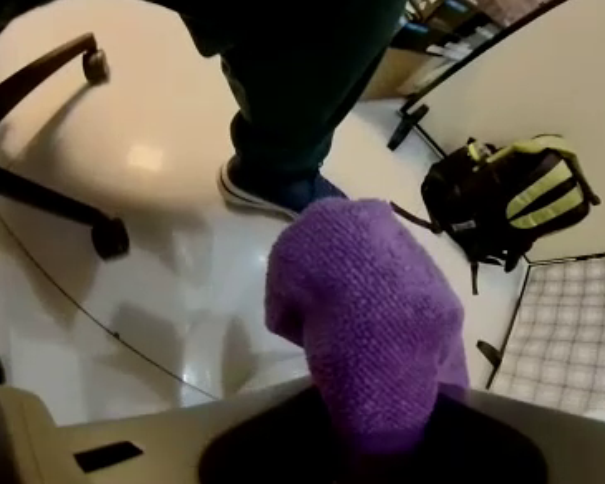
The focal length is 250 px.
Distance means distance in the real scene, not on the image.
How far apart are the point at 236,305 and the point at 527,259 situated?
116.1cm

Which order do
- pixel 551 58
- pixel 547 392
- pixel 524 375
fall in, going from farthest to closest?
pixel 524 375, pixel 547 392, pixel 551 58

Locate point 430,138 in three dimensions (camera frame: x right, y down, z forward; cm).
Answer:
(39.3, -34.5, 70.5)

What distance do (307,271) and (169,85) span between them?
643mm

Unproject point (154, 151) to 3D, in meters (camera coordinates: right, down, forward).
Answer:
(-0.298, -0.175, 0.484)

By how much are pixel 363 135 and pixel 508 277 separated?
0.79 meters

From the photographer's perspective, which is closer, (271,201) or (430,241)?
(271,201)

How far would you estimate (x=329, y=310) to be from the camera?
2.85 inches

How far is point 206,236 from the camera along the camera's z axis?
48.4 centimetres

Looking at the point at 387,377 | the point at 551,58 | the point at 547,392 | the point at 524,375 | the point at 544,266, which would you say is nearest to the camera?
the point at 387,377

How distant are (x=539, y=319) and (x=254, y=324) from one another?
952mm

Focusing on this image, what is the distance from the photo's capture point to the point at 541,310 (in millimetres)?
629

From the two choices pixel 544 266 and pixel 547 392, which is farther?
pixel 544 266

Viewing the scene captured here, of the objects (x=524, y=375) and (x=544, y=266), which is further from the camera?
(x=544, y=266)

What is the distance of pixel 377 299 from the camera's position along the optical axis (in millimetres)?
66

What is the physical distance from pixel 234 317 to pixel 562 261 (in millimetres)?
1201

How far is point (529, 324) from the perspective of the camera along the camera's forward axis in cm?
64.1

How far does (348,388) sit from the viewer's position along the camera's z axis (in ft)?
0.22

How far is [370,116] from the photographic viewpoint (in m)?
0.68

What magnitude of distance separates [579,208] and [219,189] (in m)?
0.79

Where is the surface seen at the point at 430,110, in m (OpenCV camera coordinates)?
(0.361, -0.410, 0.642)

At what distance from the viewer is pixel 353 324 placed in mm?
67

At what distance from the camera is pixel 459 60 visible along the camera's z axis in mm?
488
